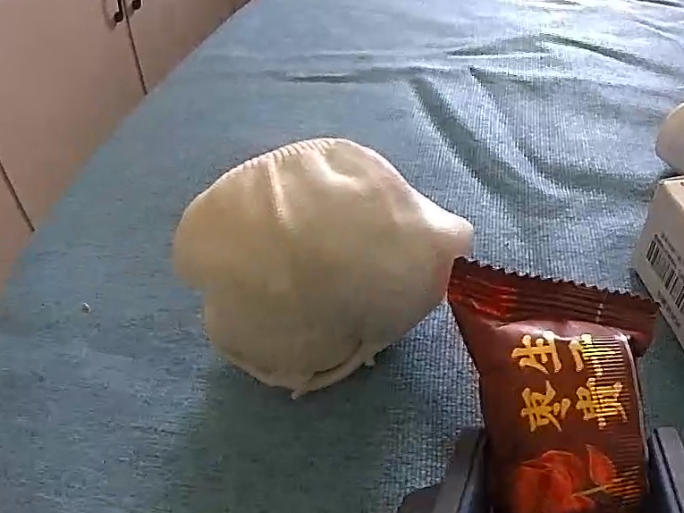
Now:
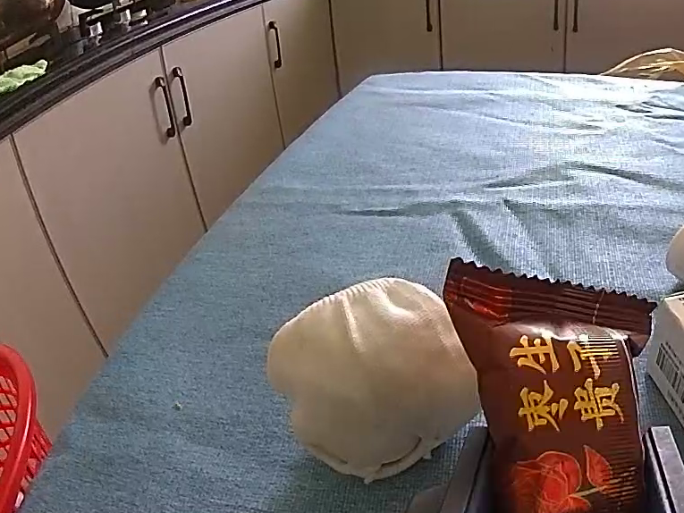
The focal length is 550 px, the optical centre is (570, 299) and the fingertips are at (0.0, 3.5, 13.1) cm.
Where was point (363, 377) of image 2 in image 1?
[291, 262]
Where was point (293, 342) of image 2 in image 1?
[207, 217]
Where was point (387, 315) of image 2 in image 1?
[323, 183]
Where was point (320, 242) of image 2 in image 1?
[257, 112]
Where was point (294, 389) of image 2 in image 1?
[208, 277]
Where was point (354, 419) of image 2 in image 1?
[281, 316]
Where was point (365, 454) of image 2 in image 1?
[294, 360]
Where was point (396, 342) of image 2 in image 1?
[333, 217]
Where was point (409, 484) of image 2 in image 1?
[345, 399]
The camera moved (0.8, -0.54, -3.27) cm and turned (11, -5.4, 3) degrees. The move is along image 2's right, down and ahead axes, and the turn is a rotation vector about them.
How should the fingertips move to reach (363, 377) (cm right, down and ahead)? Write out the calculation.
Same point in image 1: (291, 262)
Lens distortion: too large to triangulate
Estimated depth ≈ 14.0 cm
Right of the camera ≈ -5.6 cm
Down from the camera ≈ 2.1 cm
Offset = (right, down, depth) - fingertips = (-5.6, 2.1, 14.0) - (0.0, 3.5, 13.1) = (-5.6, -1.4, 0.9) cm
Would closing now pinch that exact spot? no
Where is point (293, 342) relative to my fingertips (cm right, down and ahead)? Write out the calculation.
Same point in image 1: (207, 217)
Lens distortion: too large to triangulate
Estimated depth ≈ 13.9 cm
Right of the camera ≈ -7.7 cm
Down from the camera ≈ 1.2 cm
Offset = (right, down, depth) - fingertips = (-7.7, 1.2, 13.9) - (0.0, 3.5, 13.1) = (-7.7, -2.3, 0.8) cm
Would closing now pinch that exact spot? no
